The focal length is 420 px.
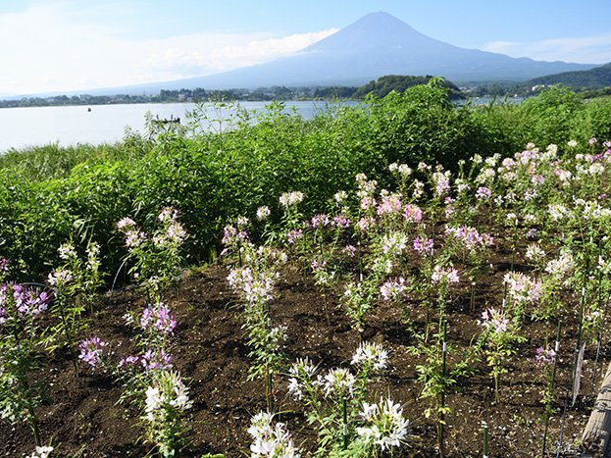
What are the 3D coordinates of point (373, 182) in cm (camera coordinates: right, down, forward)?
(73, -50, 453)

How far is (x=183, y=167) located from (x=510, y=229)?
376 cm

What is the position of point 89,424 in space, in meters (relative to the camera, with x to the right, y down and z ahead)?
(-1.22, 1.10, 2.36)

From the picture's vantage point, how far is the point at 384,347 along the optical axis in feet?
9.78

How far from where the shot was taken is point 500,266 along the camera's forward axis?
419 cm

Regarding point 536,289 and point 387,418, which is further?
point 536,289

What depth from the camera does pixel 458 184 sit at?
4.75 metres

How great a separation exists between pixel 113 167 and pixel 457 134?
17.9ft

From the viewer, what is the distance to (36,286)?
368 centimetres

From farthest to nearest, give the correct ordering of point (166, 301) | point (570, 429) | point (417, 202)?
point (417, 202) > point (166, 301) > point (570, 429)

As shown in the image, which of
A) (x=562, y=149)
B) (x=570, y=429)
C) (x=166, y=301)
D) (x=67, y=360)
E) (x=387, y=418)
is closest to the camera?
(x=387, y=418)

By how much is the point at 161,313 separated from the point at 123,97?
43.6 metres

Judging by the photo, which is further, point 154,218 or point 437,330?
point 154,218

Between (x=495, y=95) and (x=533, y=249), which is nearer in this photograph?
(x=533, y=249)

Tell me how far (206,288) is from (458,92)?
24.3 ft

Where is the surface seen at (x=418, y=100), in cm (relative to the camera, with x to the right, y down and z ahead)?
(201, -229, 752)

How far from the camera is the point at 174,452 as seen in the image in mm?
1776

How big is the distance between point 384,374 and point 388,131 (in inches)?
190

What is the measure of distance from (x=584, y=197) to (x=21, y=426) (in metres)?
5.97

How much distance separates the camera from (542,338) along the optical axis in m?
3.14

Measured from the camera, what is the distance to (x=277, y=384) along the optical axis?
2.67m

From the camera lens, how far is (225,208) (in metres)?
4.66

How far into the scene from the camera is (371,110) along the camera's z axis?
7.20m
